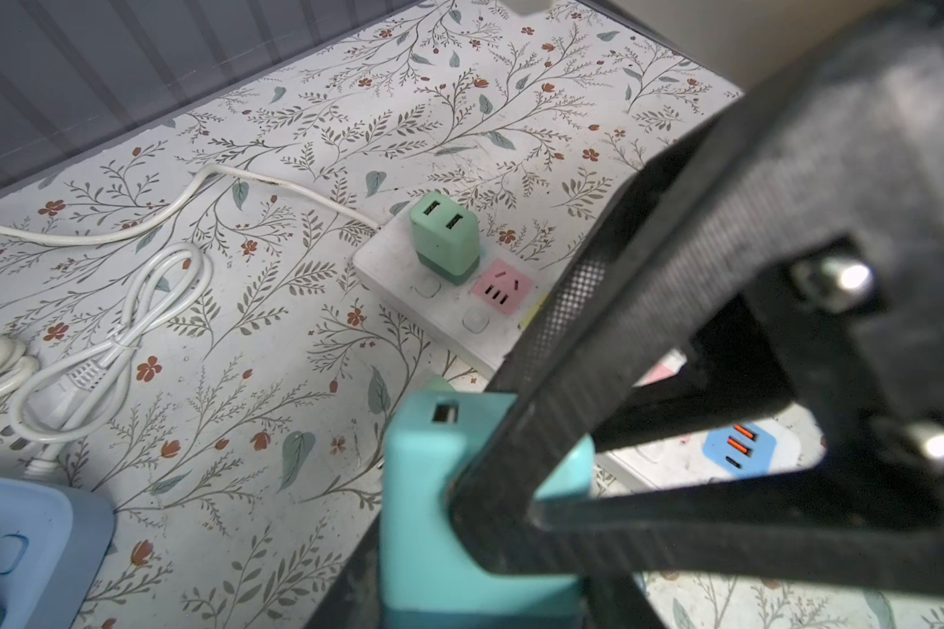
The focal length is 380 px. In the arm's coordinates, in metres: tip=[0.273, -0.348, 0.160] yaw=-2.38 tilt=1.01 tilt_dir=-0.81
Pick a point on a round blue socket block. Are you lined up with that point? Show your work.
Round blue socket block: at (34, 562)
Spot straight below the gripper: (478, 530)
Offset right in the image ≈ -0.218 m
Offset up in the image ≈ -0.006 m
Image right, in the arm's axes = (cos(yaw), sin(yaw)) = (cos(-2.38), sin(-2.38)) = (-0.724, -0.690)
Image up, in the arm's axes = (-sin(yaw), cos(yaw)) = (0.690, -0.724)
Move = offset right × image right + offset up × image up = -0.218 × (-0.724, -0.690) + (-0.006) × (0.690, -0.724) = (0.154, 0.155) m
New position = tip + move = (0.273, -0.348) + (0.154, 0.155) = (0.427, -0.193) m
Length of the move = √(0.154² + 0.155²) = 0.218 m
Lined up (within 0.02 m)? 0.218 ≥ 0.02, so no
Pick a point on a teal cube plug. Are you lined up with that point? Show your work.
Teal cube plug: at (445, 226)
Spot straight below the gripper: (478, 530)
Offset right in the image ≈ -0.019 m
Offset up in the image ≈ 0.154 m
Image right, in the arm's axes = (cos(yaw), sin(yaw)) = (cos(-2.38), sin(-2.38)) = (-0.724, -0.690)
Image up, in the arm's axes = (-sin(yaw), cos(yaw)) = (0.690, -0.724)
Move = offset right × image right + offset up × image up = -0.019 × (-0.724, -0.690) + 0.154 × (0.690, -0.724) = (0.120, -0.098) m
New position = tip + move = (0.273, -0.348) + (0.120, -0.098) = (0.393, -0.446) m
Length of the move = √(0.120² + (-0.098)²) = 0.155 m
Lined up (within 0.02 m)? 0.155 ≥ 0.02, so no
